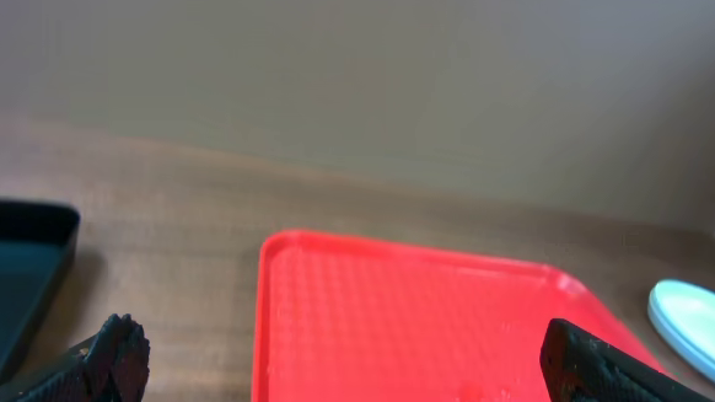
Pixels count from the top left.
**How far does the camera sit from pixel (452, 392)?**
31.4 cm

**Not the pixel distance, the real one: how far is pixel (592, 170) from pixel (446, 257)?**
42.6 cm

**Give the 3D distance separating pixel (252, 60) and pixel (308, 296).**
31.9 cm

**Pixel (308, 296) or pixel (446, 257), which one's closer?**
Pixel (308, 296)

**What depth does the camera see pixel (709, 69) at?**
65.8 cm

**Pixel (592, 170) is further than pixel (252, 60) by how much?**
21.2 cm

